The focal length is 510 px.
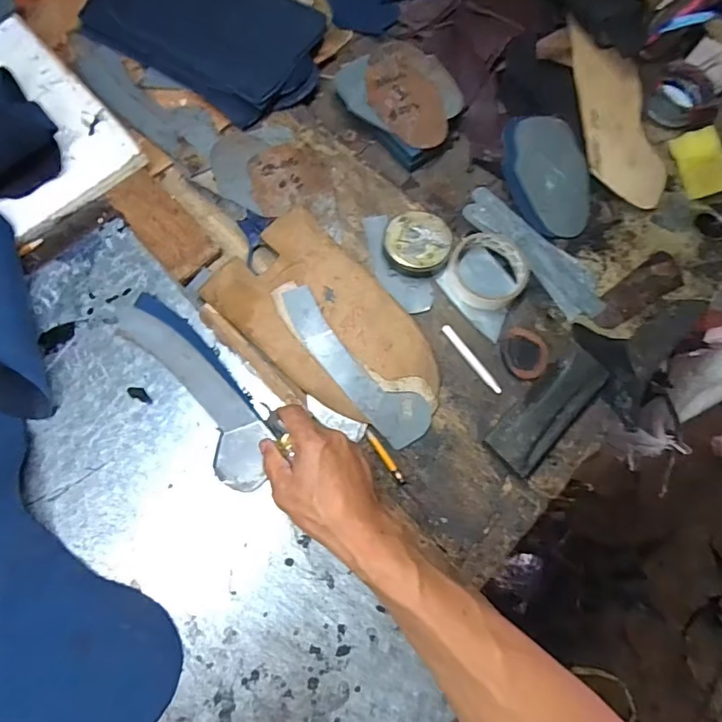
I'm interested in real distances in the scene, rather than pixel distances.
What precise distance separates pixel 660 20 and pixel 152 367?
2.555 feet

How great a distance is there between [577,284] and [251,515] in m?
0.451

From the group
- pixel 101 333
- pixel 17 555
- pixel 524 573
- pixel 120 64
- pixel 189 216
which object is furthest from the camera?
pixel 524 573

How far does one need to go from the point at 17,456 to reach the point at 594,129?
28.59 inches

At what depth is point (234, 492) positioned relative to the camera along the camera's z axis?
471 millimetres

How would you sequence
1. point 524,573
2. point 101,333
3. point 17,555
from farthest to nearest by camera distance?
point 524,573, point 101,333, point 17,555

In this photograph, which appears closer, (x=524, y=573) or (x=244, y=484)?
(x=244, y=484)

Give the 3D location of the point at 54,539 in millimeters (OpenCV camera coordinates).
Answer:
(-275, 159, 449)

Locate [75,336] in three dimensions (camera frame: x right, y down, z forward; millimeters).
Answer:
(-292, -25, 504)

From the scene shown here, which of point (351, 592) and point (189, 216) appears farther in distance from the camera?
point (189, 216)

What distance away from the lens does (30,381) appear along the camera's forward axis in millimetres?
471

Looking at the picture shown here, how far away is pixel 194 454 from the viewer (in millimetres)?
477

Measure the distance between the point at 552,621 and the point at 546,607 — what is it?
3.2cm

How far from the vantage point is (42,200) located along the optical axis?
52.3 centimetres

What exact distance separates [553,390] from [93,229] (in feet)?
1.718

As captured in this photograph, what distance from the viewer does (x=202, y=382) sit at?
0.495 metres

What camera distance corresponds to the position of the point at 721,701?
4.121 feet

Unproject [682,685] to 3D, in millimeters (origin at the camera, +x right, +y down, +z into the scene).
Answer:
(794, 803, 1320)

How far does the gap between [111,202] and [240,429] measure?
0.300m

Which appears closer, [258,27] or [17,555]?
[17,555]

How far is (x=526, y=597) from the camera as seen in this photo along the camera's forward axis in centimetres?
127.5

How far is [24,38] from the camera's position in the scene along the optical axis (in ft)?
1.883

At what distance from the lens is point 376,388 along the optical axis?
0.525 metres
